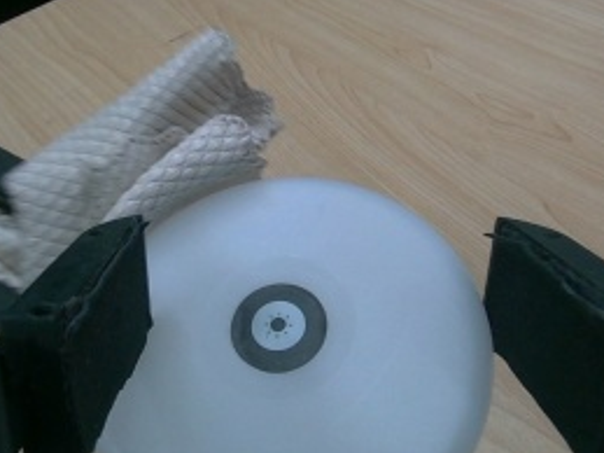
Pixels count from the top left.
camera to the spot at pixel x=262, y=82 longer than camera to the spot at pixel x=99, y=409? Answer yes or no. Yes
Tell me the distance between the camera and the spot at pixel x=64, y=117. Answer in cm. 34.1 cm
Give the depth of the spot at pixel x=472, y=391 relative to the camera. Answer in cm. 9.5 cm
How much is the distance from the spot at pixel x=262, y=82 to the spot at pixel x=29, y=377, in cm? 30.9 cm
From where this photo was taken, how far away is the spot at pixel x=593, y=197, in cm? 26.4 cm
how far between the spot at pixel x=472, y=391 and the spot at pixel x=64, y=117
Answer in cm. 33.2 cm
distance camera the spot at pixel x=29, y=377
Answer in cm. 6.0 cm
